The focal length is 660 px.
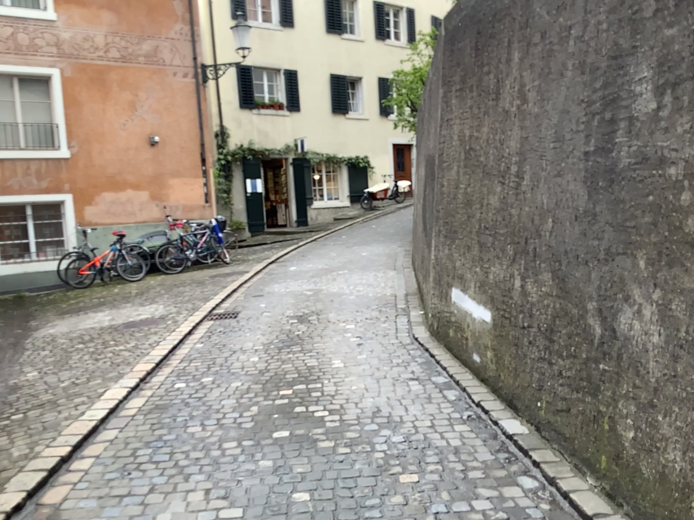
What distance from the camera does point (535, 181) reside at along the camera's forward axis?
12.0 feet

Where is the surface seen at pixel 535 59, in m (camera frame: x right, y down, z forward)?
(1.05, -1.12, 3.73)

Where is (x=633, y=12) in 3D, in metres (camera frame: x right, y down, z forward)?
(1.19, -1.03, 2.78)

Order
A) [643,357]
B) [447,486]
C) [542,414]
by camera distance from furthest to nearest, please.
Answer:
[542,414], [447,486], [643,357]

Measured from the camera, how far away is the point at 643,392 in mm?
2615

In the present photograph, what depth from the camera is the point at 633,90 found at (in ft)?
9.05

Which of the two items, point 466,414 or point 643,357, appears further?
point 466,414

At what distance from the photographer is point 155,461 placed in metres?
3.54

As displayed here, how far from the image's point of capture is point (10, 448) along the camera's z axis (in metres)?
3.73

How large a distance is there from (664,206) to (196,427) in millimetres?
2887

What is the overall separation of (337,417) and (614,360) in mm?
1828

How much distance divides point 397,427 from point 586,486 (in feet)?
4.00

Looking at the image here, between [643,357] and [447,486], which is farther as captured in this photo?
[447,486]

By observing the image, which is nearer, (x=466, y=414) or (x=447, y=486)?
(x=447, y=486)

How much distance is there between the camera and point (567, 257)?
3.26 m

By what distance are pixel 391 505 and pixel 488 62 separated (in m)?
2.99

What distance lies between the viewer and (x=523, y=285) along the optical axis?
3.80 metres

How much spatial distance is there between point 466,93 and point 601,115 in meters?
2.10

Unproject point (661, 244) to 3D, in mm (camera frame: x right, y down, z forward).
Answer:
(1193, -58, 2526)

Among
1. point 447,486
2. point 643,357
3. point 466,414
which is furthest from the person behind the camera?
point 466,414

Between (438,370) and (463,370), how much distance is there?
0.66 ft

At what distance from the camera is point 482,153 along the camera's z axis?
456 cm

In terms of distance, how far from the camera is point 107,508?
3.01m
